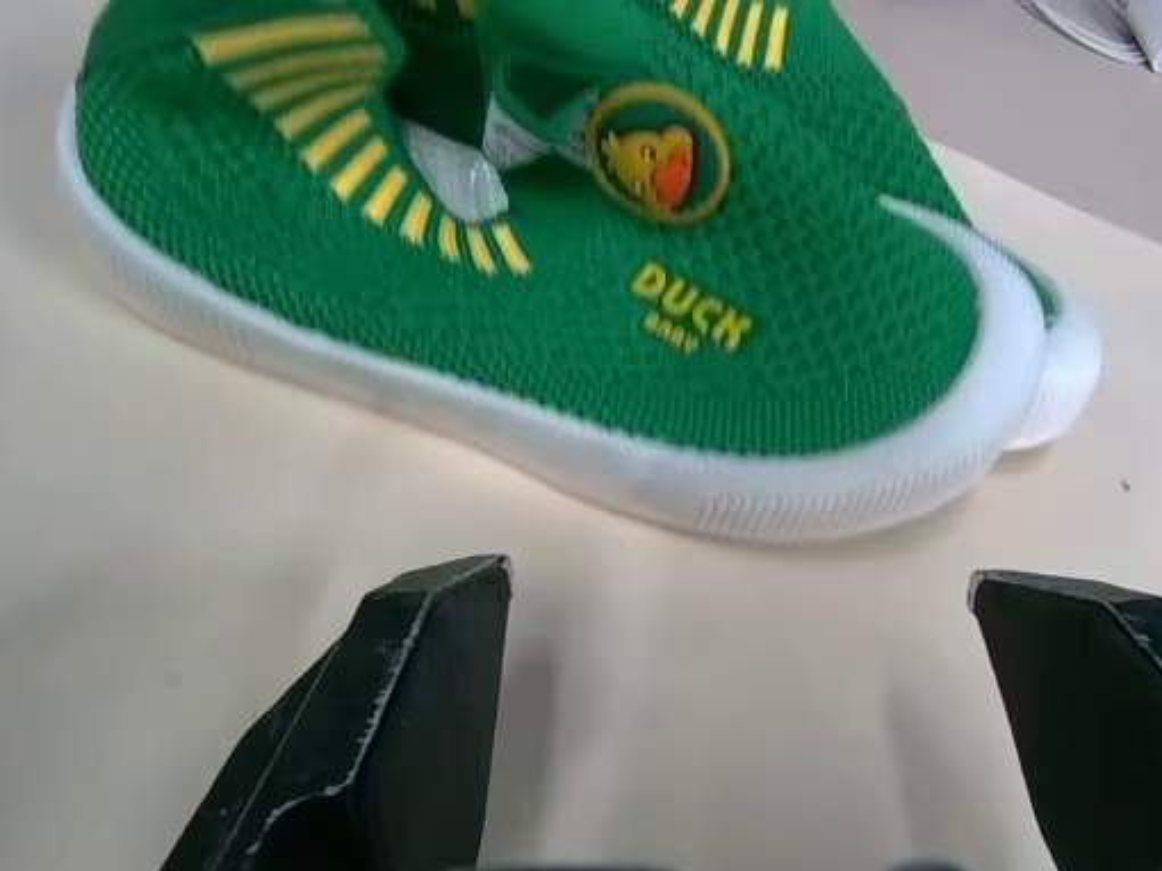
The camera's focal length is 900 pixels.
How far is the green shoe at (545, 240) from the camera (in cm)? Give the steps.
Real size ≈ 16.3 cm
Opposite edges: (88, 58), (1017, 428)
Size in the image = sqrt((1017 - 88)^2 + (428 - 58)^2) = 1000 px
Distance = focal length * real size / size in the image = 900 * 16.3 / 1000 = 14.7 cm
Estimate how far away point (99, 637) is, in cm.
11.6
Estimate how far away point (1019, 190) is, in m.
0.27
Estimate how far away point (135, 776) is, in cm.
10.7
